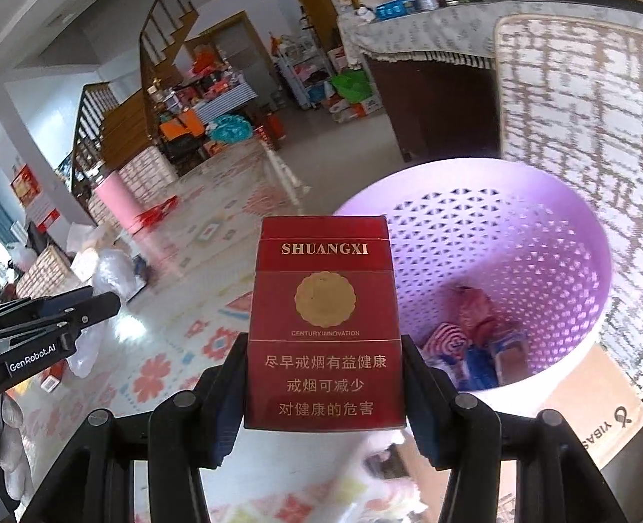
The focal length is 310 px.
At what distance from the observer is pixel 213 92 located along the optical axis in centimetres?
264.6

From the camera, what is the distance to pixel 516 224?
0.791 ft

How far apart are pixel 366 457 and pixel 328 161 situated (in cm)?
235.2

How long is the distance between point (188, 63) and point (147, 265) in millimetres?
4574

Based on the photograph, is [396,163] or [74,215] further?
[74,215]

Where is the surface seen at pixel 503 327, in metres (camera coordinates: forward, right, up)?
(0.280, 0.194, -0.070)

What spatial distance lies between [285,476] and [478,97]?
1.70 metres

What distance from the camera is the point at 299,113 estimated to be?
3.90 meters

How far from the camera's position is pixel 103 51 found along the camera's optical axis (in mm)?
3278

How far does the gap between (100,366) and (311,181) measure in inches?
79.75

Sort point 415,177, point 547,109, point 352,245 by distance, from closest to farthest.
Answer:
point 352,245 → point 415,177 → point 547,109

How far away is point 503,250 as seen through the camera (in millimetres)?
271

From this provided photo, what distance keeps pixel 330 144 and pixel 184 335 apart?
257.0 centimetres

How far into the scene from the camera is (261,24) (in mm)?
3652

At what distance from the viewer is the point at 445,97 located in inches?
49.92

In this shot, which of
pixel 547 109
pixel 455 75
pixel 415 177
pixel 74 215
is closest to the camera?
pixel 415 177

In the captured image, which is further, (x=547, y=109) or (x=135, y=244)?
(x=135, y=244)

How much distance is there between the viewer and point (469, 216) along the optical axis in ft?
0.90

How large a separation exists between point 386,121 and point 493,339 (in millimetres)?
2596

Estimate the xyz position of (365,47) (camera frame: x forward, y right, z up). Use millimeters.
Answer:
(1276, 222, 1092)

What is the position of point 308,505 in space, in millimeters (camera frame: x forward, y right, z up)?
(120, -7, -125)

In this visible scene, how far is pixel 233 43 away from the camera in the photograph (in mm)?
3781
